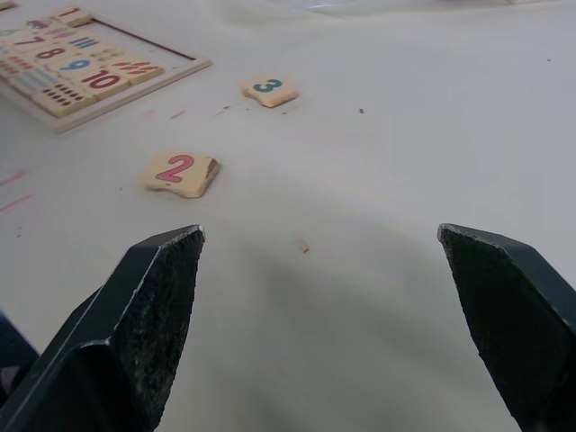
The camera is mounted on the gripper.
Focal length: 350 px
Find which of the spot at column 39, row 96 and the spot at column 288, row 280 lies farther from the camera.
Answer: The spot at column 39, row 96.
Who is nearer to the camera, the spot at column 85, row 127 or the spot at column 516, row 310?
Answer: The spot at column 516, row 310.
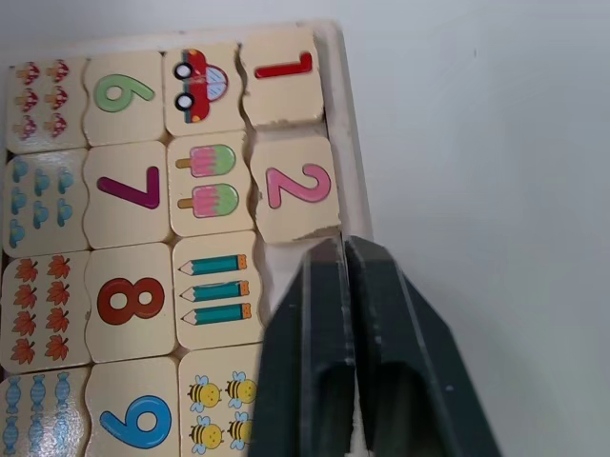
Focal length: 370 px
Who is nearer to the camera, the spot at column 298, row 291 or the spot at column 180, row 173?
Answer: The spot at column 298, row 291.
